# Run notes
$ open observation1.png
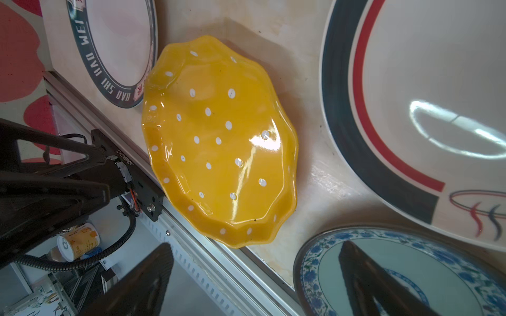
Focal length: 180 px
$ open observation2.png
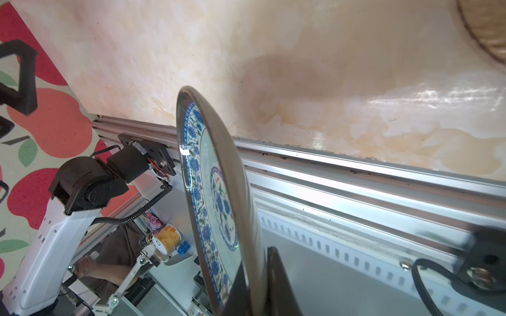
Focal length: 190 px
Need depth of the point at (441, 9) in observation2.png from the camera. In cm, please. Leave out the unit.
8.3
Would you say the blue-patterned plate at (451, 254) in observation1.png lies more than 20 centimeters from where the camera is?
no
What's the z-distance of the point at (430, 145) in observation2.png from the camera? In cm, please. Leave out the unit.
11.7
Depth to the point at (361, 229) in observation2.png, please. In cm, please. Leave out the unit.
19.4
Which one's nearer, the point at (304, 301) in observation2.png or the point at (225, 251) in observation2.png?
point at (225, 251) in observation2.png
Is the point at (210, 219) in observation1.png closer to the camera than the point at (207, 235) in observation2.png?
no
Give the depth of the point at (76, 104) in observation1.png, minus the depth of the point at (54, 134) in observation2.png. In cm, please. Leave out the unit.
-19.4
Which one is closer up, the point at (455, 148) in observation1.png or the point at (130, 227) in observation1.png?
point at (455, 148) in observation1.png
